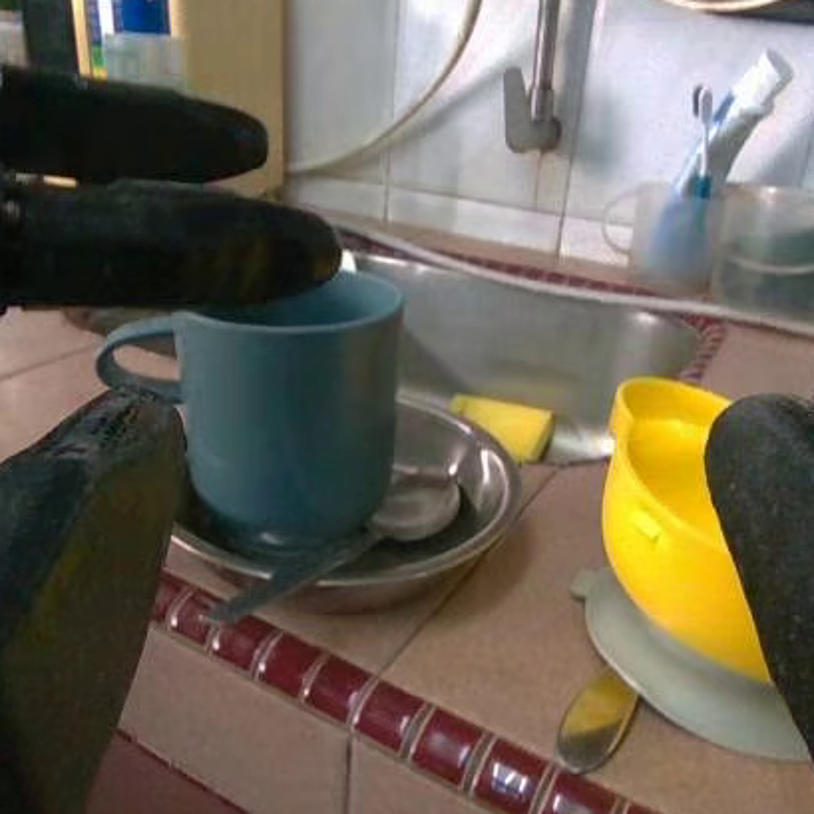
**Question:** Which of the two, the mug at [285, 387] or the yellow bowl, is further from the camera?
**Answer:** the mug

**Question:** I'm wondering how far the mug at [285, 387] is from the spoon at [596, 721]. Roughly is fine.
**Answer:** 6 in

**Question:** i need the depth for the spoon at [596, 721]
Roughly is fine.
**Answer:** 9 in

